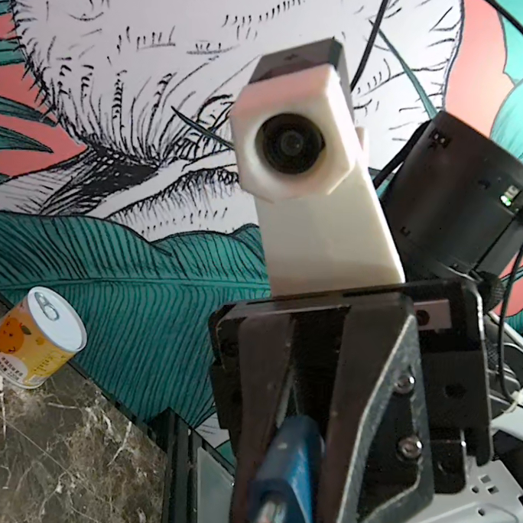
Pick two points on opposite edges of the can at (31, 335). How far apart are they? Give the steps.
Physical size ~ 6.9 cm
Edge pixels: (8, 312), (61, 365)
Size in pixels = sqrt((61 - 8)**2 + (365 - 312)**2) = 75 px
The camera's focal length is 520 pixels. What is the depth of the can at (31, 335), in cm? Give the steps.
Distance = focal length * physical size / size in pixels = 520 * 6.9 / 75 = 47.8 cm
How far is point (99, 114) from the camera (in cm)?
58.9
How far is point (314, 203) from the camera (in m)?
0.179
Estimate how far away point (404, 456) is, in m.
0.165
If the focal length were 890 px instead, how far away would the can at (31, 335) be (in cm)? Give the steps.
Distance = focal length * physical size / size in pixels = 890 * 6.9 / 75 = 81.9 cm
